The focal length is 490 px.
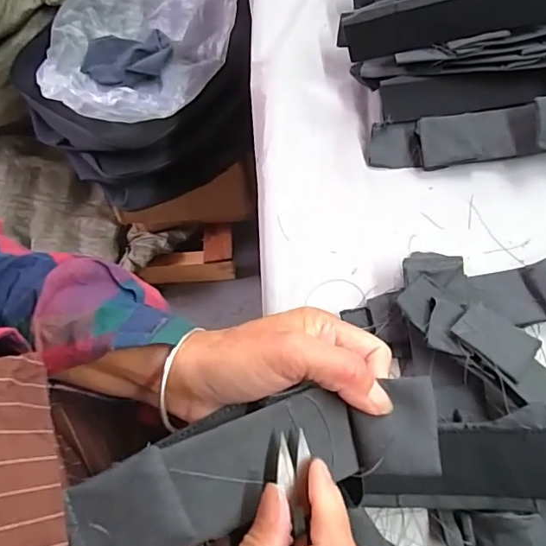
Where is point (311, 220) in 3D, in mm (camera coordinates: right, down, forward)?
(35, -49, 440)

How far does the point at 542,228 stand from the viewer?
425 millimetres

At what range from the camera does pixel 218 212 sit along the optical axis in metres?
1.11

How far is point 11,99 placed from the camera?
3.711 ft

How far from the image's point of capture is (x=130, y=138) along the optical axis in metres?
0.85

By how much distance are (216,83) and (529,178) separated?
658mm

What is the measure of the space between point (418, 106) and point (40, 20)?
973mm

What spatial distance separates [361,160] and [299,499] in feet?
1.07

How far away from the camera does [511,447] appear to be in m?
0.31

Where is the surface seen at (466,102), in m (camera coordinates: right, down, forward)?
(0.183, -0.163, 0.451)

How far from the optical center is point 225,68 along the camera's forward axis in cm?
95.0

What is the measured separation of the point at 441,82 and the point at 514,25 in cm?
7.6

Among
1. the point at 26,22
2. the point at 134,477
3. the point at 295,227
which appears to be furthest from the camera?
the point at 26,22

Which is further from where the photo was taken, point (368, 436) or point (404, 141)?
point (404, 141)

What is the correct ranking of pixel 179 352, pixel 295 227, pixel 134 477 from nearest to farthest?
pixel 134 477
pixel 179 352
pixel 295 227

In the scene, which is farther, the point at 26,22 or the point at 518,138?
the point at 26,22

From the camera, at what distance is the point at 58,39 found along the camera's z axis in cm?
90.9

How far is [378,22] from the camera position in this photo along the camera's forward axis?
0.45 meters

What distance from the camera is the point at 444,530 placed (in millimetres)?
316

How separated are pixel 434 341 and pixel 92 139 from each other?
2.434 feet

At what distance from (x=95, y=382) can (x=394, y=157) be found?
0.33 meters

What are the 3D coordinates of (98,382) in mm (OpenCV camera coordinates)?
(-102, 63, 298)

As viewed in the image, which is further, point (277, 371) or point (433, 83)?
point (433, 83)
